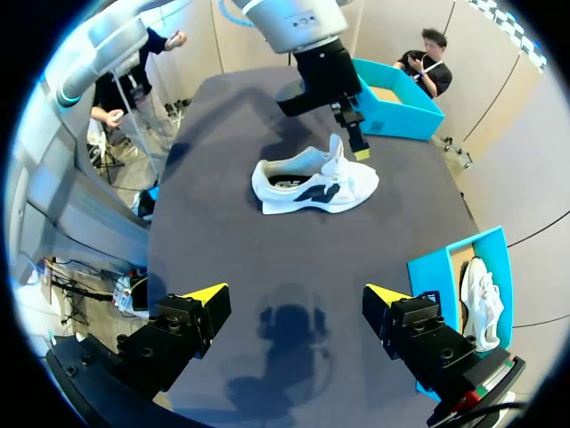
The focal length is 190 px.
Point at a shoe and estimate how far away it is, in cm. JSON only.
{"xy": [317, 178], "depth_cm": 35.0}
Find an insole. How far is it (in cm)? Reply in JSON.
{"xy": [286, 182], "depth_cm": 40.9}
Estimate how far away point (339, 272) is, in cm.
37.8
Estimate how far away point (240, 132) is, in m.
0.52
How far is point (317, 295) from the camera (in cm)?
35.9
